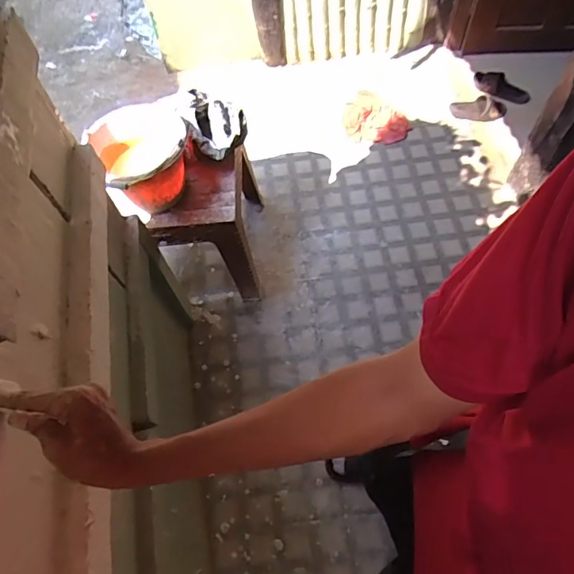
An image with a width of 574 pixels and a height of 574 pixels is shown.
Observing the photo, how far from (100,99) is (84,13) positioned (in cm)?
59.1

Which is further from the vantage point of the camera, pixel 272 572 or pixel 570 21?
pixel 570 21

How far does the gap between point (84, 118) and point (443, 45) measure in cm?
163.5

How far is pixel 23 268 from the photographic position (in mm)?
578

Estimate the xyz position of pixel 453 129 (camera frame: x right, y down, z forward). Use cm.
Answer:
(70.5, -66.8, 196.4)

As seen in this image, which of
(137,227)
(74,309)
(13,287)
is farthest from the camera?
(137,227)

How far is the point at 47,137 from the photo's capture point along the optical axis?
0.775m

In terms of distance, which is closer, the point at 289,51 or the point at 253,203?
the point at 253,203

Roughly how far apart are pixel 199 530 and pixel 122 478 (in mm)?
1028

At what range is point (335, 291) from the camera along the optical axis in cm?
167.9

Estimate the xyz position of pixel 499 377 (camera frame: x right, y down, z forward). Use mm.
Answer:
(139, 59, 303)

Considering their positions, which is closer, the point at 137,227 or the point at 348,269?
the point at 137,227

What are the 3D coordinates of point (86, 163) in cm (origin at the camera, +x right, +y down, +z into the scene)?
(-38.9, -23.9, 89.9)

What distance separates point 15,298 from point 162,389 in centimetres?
97.9

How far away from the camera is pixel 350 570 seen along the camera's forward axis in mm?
1262

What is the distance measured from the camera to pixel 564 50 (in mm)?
2012

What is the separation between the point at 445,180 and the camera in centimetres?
186.1

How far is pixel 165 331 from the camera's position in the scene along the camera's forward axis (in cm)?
152.3

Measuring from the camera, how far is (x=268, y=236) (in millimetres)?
1779

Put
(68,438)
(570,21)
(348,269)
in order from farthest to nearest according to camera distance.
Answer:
(570,21) → (348,269) → (68,438)

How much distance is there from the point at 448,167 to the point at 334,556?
4.829 feet

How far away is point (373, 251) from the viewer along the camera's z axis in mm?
1743

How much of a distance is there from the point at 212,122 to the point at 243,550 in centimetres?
121.9
